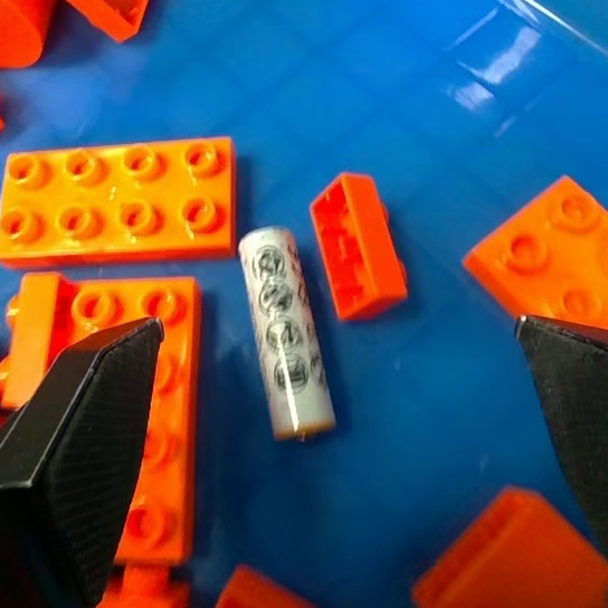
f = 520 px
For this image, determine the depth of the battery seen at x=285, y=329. approximately 11.4 centimeters
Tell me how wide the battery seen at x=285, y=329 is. approximately 1.4 centimeters
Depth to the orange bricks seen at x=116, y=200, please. approximately 13.0 centimeters
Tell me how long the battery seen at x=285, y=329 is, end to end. approximately 4.8 centimeters
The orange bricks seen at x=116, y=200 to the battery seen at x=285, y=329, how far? approximately 5.5 centimeters
